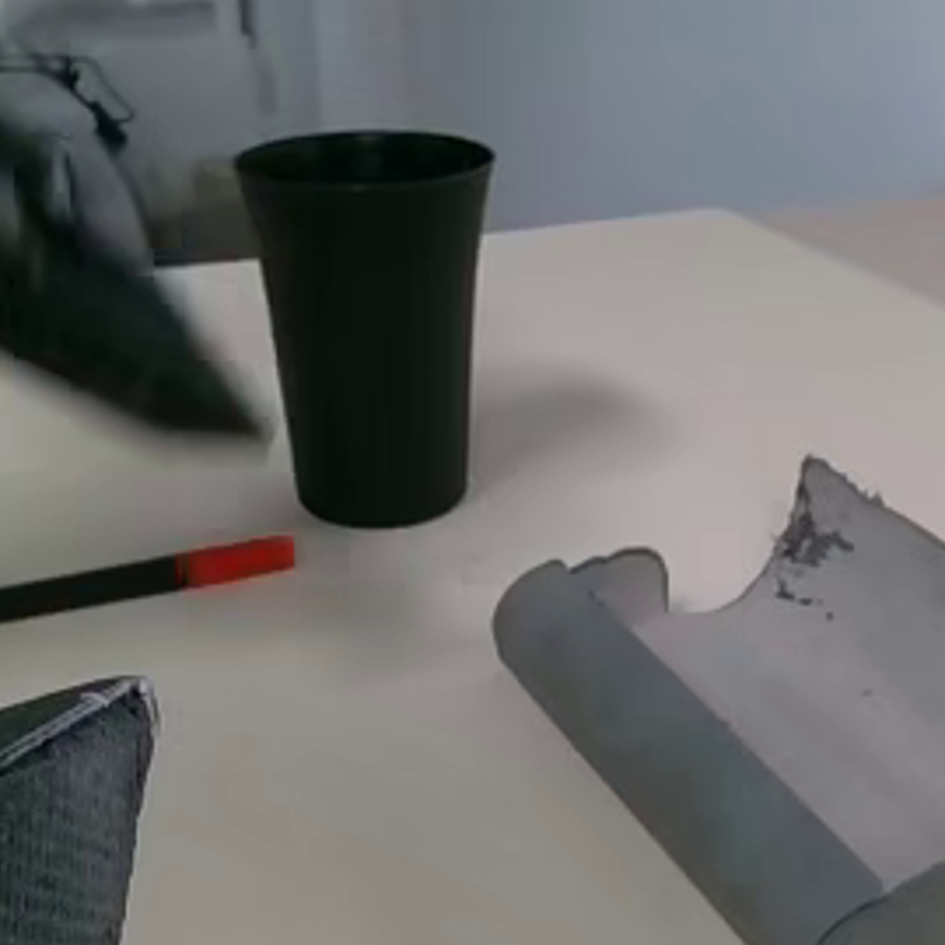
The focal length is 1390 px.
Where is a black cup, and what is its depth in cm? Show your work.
Location: (369, 320)
Edge pixels: (364, 131), (364, 526)
Size in the image = 526 - 131 = 395 px
Physical size ≈ 13.0 cm
Depth = focal length × physical size / size in the image = 1390 × 13.0 / 395 = 45.7 cm
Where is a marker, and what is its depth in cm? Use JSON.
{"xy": [82, 582], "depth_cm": 42.1}
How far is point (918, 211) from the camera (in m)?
0.841
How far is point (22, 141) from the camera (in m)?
0.310
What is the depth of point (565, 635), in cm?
35.1
